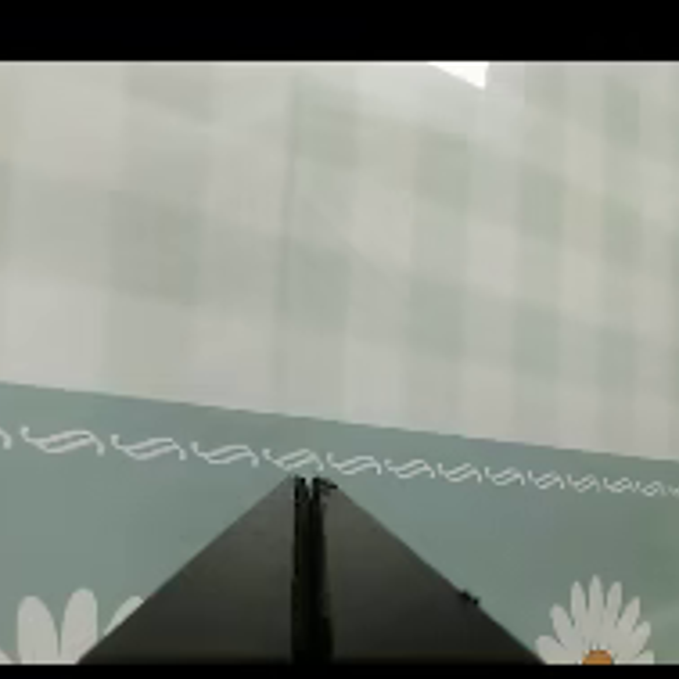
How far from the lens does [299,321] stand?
0.383 m

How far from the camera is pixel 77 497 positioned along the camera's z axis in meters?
0.312

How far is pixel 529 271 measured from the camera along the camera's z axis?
1.596 feet

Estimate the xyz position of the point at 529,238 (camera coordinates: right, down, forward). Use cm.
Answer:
(10.7, -5.6, 48.9)

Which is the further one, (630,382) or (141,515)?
(630,382)

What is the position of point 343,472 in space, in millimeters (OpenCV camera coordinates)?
(2, 60, 390)

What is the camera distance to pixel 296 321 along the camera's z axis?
382mm

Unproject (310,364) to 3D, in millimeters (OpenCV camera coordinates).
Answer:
(-13, 11, 385)

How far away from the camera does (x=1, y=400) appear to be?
0.298 metres

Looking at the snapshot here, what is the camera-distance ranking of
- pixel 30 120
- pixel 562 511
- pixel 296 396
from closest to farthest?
pixel 30 120 → pixel 296 396 → pixel 562 511

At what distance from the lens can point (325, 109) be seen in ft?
1.326

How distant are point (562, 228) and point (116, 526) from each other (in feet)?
1.033

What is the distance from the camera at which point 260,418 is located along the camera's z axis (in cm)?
36.5

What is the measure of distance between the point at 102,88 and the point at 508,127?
240 millimetres

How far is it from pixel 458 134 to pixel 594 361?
0.160m

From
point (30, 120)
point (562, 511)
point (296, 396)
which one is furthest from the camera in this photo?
point (562, 511)

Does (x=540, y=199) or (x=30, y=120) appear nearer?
(x=30, y=120)

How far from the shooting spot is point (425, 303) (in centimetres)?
43.3

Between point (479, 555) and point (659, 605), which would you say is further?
point (659, 605)

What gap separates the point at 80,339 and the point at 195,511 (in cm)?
8.2

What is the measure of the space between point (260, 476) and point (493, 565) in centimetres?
15.3

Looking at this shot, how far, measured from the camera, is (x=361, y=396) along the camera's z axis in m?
0.401

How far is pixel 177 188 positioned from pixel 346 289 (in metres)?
0.093
